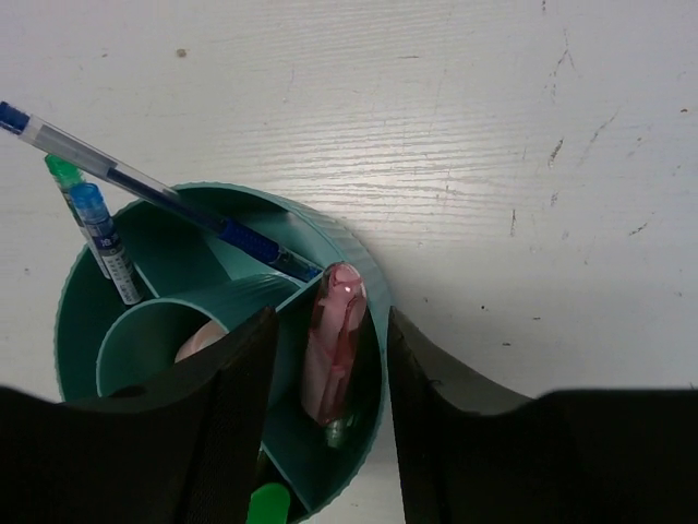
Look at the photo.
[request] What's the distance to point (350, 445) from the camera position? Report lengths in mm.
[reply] about 189 millimeters
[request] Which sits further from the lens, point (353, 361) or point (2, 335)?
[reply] point (2, 335)
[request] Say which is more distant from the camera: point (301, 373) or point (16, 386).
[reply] point (16, 386)
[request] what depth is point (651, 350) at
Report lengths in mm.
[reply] about 230 millimeters
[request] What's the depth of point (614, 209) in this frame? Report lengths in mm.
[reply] about 229 millimeters
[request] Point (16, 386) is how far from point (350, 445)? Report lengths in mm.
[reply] about 273 millimeters
